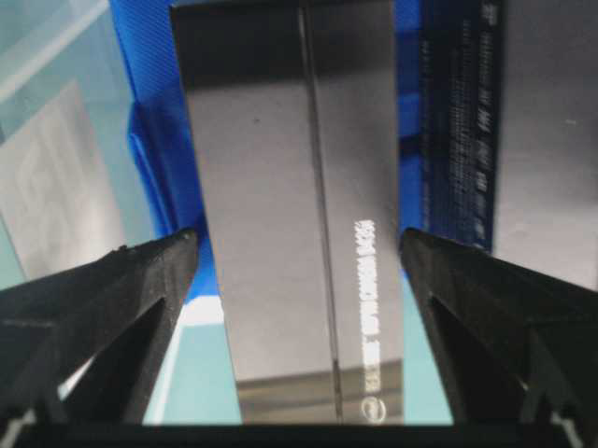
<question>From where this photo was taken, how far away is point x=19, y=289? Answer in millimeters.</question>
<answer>Point x=19, y=289 sits about 112 millimeters away.</answer>
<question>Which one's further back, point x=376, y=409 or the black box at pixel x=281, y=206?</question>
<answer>Point x=376, y=409 is the farther one.</answer>
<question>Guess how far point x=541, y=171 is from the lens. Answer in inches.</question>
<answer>I'd say 6.0 inches.</answer>
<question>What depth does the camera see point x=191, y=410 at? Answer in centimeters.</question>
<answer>I'd say 33.2 centimeters.</answer>
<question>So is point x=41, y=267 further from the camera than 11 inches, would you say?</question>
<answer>no</answer>
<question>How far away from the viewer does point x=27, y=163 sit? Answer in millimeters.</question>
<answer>136 millimeters from the camera.</answer>
